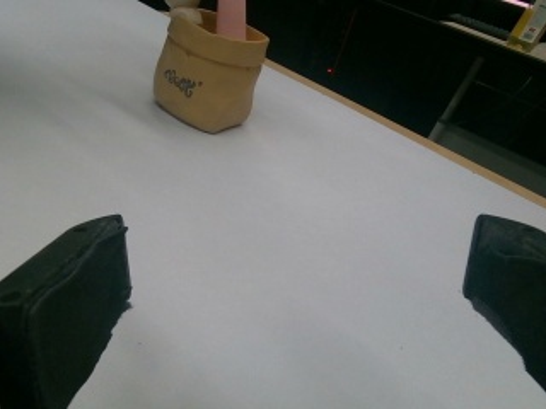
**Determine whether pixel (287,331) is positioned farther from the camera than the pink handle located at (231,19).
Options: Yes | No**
No

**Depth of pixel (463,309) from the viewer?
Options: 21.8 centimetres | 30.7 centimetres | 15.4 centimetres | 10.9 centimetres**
21.8 centimetres

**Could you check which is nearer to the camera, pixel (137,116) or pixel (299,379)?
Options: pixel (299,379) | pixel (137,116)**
pixel (299,379)

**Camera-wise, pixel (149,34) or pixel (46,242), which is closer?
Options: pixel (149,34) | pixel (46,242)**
pixel (46,242)

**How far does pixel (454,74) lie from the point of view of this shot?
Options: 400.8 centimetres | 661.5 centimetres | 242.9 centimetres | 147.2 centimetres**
147.2 centimetres

